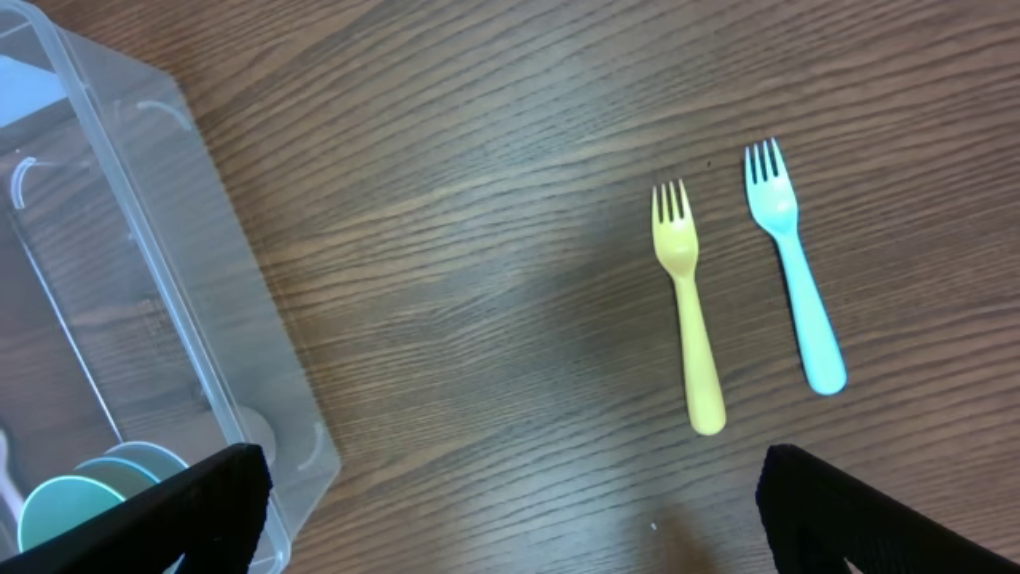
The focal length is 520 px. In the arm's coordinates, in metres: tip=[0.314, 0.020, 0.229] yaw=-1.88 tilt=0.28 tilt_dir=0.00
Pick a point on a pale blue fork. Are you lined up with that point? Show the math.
Pale blue fork: at (770, 188)
Spot straight below the gripper: (540, 280)
Error right in the image ≈ 0.132 m
Error up in the image ≈ 0.058 m
Image right, in the arm's axes = (cos(yaw), sin(yaw)) = (cos(-1.88), sin(-1.88)) = (-0.304, -0.953)
Image up, in the arm's axes = (-sin(yaw), cos(yaw)) = (0.953, -0.304)
Move = error right * image right + error up * image up = 0.132 * (-0.304, -0.953) + 0.058 * (0.953, -0.304) = (0.015, -0.143) m
Target = tip + move = (0.314, 0.020) + (0.015, -0.143) = (0.329, -0.123) m
Distance to move = sqrt(0.015^2 + (-0.143)^2) = 0.144 m
Lined up (within 0.02 m)? 0.144 >= 0.02, so no
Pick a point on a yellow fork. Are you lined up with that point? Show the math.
Yellow fork: at (674, 233)
Spot straight below the gripper: (540, 280)
Error right in the image ≈ 0.080 m
Error up in the image ≈ 0.031 m
Image right, in the arm's axes = (cos(yaw), sin(yaw)) = (cos(-1.88), sin(-1.88)) = (-0.304, -0.953)
Image up, in the arm's axes = (-sin(yaw), cos(yaw)) = (0.953, -0.304)
Move = error right * image right + error up * image up = 0.080 * (-0.304, -0.953) + 0.031 * (0.953, -0.304) = (0.005, -0.086) m
Target = tip + move = (0.314, 0.020) + (0.005, -0.086) = (0.319, -0.066) m
Distance to move = sqrt(0.005^2 + (-0.086)^2) = 0.086 m
Lined up (within 0.02 m)? 0.086 >= 0.02, so no
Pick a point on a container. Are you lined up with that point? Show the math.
Container: at (147, 349)
Spot straight below the gripper: (540, 280)
Error right in the image ≈ -0.283 m
Error up in the image ≈ -0.058 m
Image right, in the arm's axes = (cos(yaw), sin(yaw)) = (cos(-1.88), sin(-1.88)) = (-0.304, -0.953)
Image up, in the arm's axes = (-sin(yaw), cos(yaw)) = (0.953, -0.304)
Move = error right * image right + error up * image up = -0.283 * (-0.304, -0.953) + (-0.058) * (0.953, -0.304) = (0.031, 0.287) m
Target = tip + move = (0.314, 0.020) + (0.031, 0.287) = (0.345, 0.307) m
Distance to move = sqrt(0.031^2 + 0.287^2) = 0.289 m
Lined up (within 0.02 m)? 0.289 >= 0.02, so no
